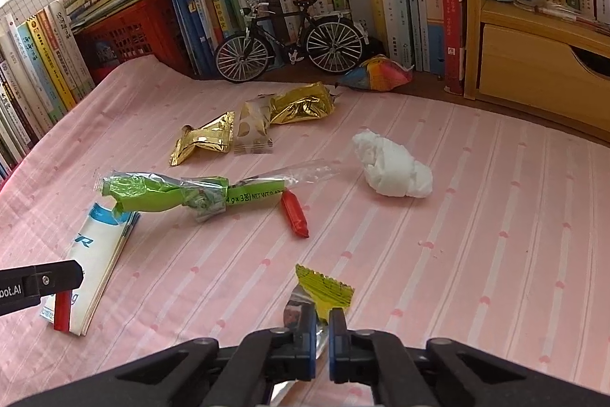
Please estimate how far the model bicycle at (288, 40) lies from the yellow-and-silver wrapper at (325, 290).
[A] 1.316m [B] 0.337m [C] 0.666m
B

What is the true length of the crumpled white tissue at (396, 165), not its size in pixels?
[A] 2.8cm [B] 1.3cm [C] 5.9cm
C

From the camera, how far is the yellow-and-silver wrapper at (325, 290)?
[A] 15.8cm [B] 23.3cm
A

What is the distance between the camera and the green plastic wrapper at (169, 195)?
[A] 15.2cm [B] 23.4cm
B

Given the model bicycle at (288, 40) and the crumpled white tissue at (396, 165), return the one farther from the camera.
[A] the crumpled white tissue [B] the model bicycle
B

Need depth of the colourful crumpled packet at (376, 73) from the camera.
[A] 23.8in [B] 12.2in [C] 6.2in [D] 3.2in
B

